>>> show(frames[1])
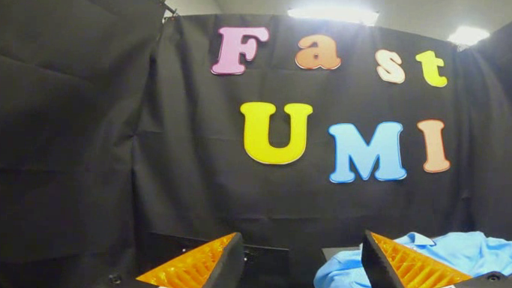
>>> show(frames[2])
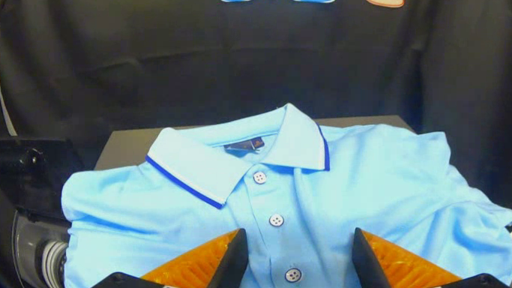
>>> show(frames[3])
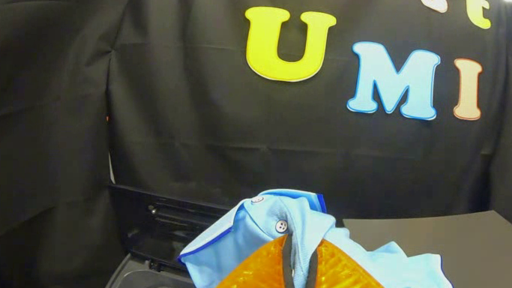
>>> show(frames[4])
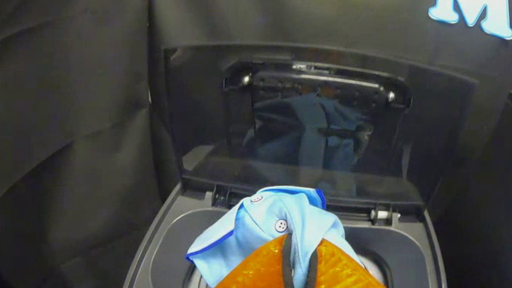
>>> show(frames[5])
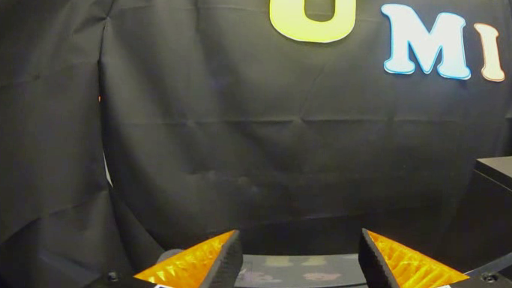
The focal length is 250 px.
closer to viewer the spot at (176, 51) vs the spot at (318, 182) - the spot at (176, 51)
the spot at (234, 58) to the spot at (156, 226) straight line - 652 mm
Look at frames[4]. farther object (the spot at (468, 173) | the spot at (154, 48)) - the spot at (154, 48)
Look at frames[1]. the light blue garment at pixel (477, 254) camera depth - 261 mm
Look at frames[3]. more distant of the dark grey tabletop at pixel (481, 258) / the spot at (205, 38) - the spot at (205, 38)
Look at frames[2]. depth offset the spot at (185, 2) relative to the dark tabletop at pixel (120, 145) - 341 mm
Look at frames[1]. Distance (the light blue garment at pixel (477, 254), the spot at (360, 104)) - 951 mm
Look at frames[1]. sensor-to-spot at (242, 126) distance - 1112 mm
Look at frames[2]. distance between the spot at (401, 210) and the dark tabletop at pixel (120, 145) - 282 mm
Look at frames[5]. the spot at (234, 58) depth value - 664 mm
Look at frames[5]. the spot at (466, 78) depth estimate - 637 mm
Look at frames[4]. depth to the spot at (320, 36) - 644 mm
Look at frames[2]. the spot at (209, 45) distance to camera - 688 mm
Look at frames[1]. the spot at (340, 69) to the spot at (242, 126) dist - 592 mm
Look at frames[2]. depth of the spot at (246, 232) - 144 mm
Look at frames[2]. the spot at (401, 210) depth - 141 mm
